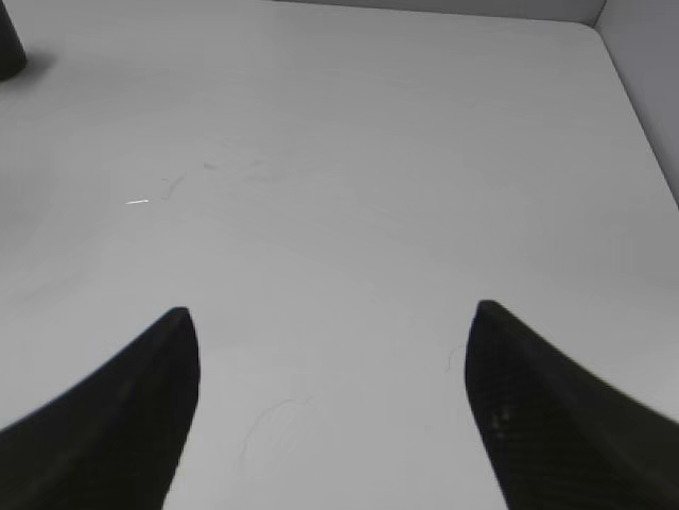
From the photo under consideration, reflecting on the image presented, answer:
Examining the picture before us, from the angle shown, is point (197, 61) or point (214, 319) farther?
point (197, 61)

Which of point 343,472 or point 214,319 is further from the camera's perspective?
point 214,319

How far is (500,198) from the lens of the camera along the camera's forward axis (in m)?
0.440

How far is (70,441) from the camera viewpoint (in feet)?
0.228

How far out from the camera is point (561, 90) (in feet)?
1.763

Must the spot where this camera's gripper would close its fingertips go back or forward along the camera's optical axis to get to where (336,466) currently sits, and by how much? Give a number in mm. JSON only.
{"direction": "forward", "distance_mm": 180}

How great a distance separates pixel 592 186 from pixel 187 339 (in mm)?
429

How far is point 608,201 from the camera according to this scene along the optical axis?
1.453ft

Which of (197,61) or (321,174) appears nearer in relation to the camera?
(321,174)

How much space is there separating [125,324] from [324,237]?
0.154m

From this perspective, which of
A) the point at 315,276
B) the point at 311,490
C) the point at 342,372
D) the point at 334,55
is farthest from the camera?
the point at 334,55

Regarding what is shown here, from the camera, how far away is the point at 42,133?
46.7 cm

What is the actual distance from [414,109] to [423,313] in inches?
9.00

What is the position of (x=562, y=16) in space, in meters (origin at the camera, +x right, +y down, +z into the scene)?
(0.261, -0.259, 0.620)

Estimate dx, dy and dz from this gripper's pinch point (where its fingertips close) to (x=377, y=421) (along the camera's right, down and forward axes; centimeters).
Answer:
(2.3, 8.8, 19.8)

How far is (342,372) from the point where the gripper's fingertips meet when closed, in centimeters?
22.5

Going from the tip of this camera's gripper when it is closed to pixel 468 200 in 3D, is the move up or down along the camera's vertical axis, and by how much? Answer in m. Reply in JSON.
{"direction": "up", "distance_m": 0.055}

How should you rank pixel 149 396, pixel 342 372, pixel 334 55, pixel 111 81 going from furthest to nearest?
pixel 334 55 → pixel 111 81 → pixel 342 372 → pixel 149 396

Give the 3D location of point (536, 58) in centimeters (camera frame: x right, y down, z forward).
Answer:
(21.2, -19.2, 57.2)

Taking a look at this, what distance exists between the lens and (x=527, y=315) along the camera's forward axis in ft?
1.213

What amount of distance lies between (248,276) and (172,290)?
5.4 centimetres

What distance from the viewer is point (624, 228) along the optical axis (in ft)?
1.391

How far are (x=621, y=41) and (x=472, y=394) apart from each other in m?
0.580

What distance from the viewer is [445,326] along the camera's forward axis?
0.361 m

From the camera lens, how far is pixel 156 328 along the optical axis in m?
0.104

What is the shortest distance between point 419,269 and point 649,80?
0.322m

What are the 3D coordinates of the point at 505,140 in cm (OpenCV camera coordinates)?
(15.3, -8.8, 48.7)
